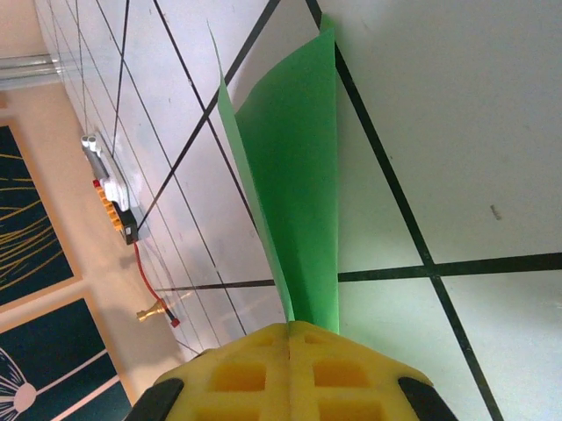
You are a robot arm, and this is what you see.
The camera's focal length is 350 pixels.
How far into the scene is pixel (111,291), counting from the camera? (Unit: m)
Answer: 0.657
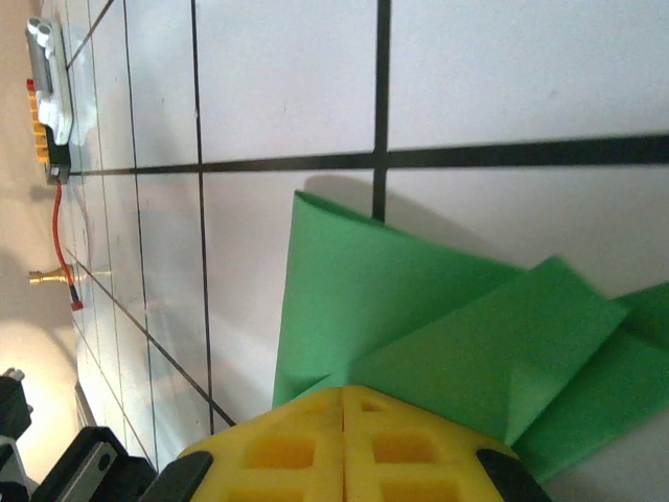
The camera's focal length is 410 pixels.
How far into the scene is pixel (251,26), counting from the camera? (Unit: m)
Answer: 0.122
